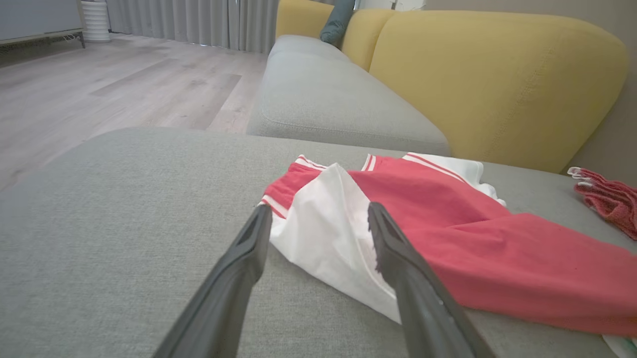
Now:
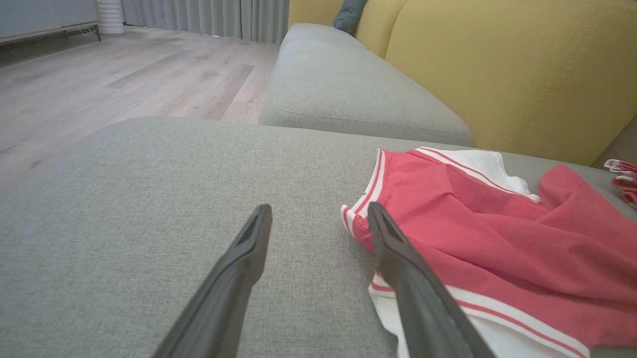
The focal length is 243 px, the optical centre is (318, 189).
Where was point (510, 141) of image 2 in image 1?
[484, 150]
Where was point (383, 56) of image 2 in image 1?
[367, 69]
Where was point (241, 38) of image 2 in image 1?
[228, 47]
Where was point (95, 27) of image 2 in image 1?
[79, 33]
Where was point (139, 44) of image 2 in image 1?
[124, 52]
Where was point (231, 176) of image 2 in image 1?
[222, 184]
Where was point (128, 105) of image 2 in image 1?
[113, 113]
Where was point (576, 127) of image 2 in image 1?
[544, 137]
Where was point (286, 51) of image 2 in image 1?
[274, 63]
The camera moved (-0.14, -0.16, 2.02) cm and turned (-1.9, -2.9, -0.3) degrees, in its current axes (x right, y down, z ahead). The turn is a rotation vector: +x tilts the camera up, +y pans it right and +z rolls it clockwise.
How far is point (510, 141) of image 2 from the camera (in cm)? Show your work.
Match in image 1: (484, 150)
Lens distortion: small
With the camera's turn undone = (484, 150) rotated by (1.9, 2.9, 0.3) degrees = (504, 141)
Shift in x = 504 - 510 = -6 px, too small to triangulate
Depth by eye: about 59.6 cm
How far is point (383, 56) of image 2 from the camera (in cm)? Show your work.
Match in image 1: (367, 69)
Lens distortion: small
With the camera's turn undone = (367, 69) rotated by (1.9, 2.9, 0.3) degrees = (382, 58)
Shift in y = 58 - 56 = 2 px, too small to triangulate
Depth by eye: about 149.8 cm
